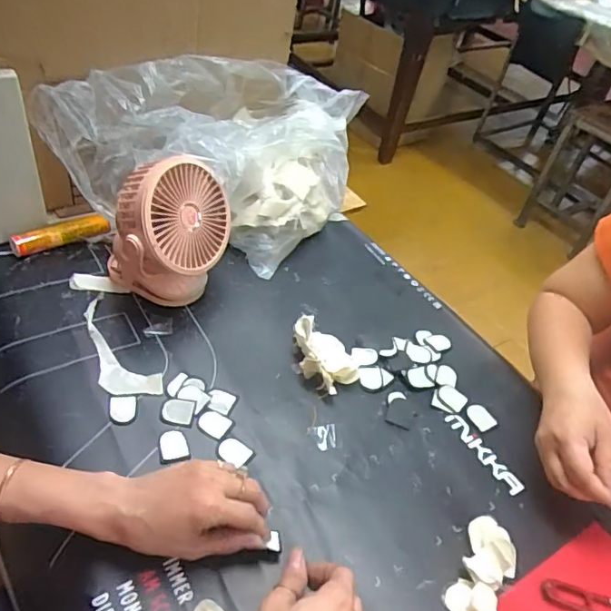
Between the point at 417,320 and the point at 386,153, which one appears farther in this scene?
the point at 386,153

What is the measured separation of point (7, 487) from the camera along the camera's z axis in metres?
0.413

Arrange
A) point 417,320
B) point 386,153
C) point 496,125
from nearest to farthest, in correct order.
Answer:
1. point 417,320
2. point 386,153
3. point 496,125

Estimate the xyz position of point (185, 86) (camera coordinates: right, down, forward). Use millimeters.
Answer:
(-150, -273, 675)

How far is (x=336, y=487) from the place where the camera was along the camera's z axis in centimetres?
51.4

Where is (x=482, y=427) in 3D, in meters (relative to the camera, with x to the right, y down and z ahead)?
(0.191, 0.131, 0.584)

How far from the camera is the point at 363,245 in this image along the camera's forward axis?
777mm

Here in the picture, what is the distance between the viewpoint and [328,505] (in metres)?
0.502

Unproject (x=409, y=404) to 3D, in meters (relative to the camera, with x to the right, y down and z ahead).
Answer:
(0.114, 0.108, 0.590)

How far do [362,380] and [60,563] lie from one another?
1.173 feet

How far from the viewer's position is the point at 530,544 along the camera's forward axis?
0.498 meters

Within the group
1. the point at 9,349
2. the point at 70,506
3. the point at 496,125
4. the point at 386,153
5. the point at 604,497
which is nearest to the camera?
the point at 70,506

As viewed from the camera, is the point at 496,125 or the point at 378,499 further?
the point at 496,125

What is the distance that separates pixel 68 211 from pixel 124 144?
0.132m

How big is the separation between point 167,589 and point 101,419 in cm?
17.2

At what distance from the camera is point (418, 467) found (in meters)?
0.541

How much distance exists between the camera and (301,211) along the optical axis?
2.388 ft

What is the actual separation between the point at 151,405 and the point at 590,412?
1.373ft

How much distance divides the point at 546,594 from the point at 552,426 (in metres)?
0.143

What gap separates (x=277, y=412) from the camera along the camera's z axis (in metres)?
0.561

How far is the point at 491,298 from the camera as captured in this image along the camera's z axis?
69.97 inches

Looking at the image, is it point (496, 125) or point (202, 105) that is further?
point (496, 125)

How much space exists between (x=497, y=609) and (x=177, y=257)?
438 mm
